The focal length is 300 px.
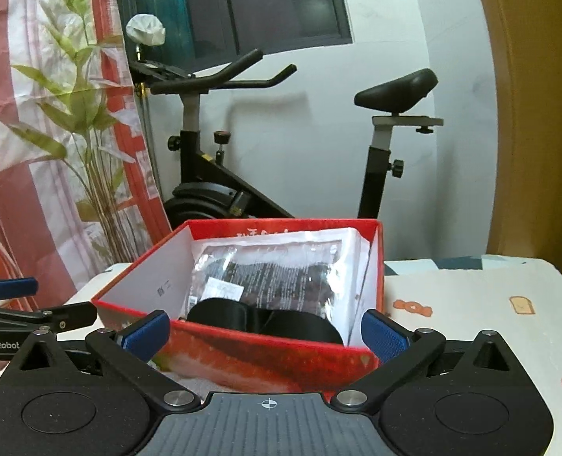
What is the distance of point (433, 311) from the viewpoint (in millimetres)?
368

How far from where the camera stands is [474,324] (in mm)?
324

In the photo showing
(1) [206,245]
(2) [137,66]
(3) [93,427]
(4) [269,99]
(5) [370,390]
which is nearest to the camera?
(3) [93,427]

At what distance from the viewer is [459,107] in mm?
660

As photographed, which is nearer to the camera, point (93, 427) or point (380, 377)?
point (93, 427)

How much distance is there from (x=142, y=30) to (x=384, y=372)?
1449 mm

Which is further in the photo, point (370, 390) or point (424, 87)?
point (424, 87)

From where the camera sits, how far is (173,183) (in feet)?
3.995

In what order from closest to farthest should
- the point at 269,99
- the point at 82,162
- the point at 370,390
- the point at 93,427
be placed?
the point at 93,427, the point at 370,390, the point at 82,162, the point at 269,99

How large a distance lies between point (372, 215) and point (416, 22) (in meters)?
0.739

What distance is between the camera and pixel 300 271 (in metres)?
0.358

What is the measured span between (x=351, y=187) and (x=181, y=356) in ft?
3.181

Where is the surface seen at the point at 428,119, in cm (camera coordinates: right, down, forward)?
(40.0, -29.6, 68.7)

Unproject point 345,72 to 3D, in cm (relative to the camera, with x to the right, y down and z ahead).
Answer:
(23.8, -55.9, 93.6)

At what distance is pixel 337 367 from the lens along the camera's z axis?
196 millimetres

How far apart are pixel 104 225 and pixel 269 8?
1.083 m

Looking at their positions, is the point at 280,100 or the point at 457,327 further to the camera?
the point at 280,100

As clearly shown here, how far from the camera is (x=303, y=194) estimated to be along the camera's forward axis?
116.8 cm

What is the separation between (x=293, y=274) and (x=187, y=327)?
0.535ft

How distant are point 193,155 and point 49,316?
32.23 inches

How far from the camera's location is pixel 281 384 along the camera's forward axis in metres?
0.225

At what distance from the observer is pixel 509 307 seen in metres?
0.331

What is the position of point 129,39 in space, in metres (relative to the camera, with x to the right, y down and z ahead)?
(-0.678, -0.881, 1.016)
